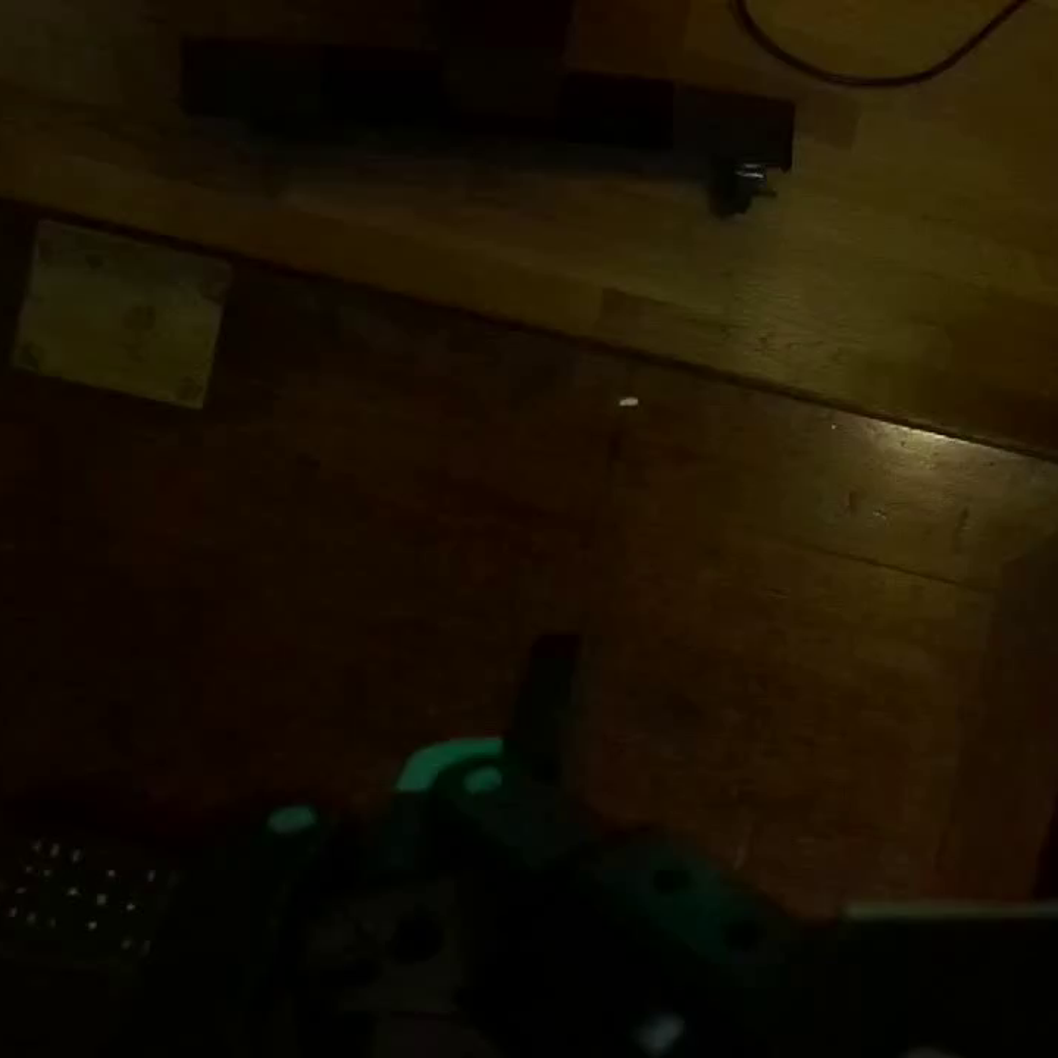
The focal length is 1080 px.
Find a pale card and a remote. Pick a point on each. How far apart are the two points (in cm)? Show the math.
Pale card: pixel (124, 315), depth ≈ 46.2 cm
Remote: pixel (77, 898), depth ≈ 47.8 cm
Gap in the image plane ≈ 25.7 cm
Depth gap = 47.8 - 46.2 = 1.6 cm
Distance = sqrt(gap in the image plane^2 + depth gap^2) = sqrt(25.7^2 + 1.6^2) = 25.7 cm
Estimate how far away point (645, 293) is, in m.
0.726
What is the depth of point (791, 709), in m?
0.528
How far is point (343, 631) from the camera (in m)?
0.494
